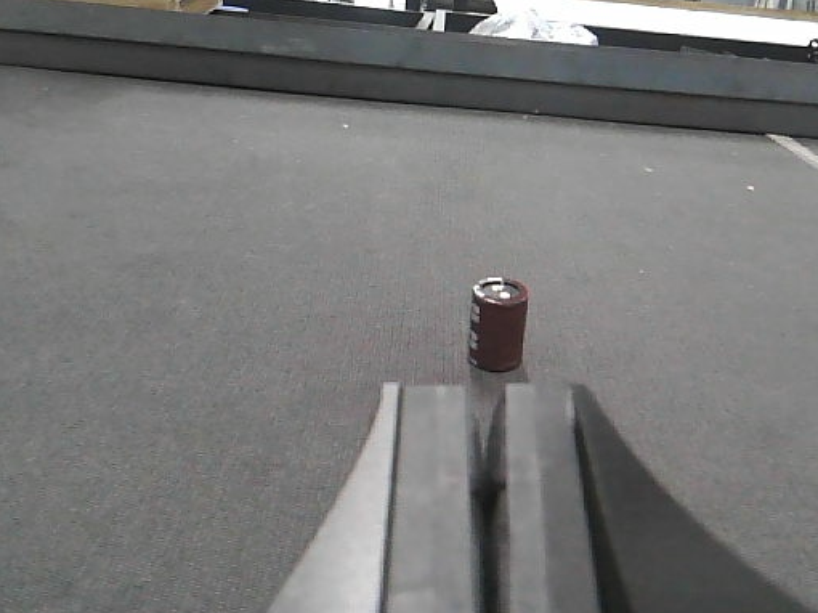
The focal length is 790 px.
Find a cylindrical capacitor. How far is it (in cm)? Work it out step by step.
Location: (499, 326)
Edge pixels: (496, 371), (500, 278)
Apparent size = sqrt((500 - 496)^2 + (371 - 278)^2) = 93 px
Actual size: about 4.9 cm
Depth = focal length * actual size / apparent size = 790 * 4.9 / 93 = 41.6 cm
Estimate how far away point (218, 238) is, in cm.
53.5
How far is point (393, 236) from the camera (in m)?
0.56
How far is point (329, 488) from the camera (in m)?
0.33
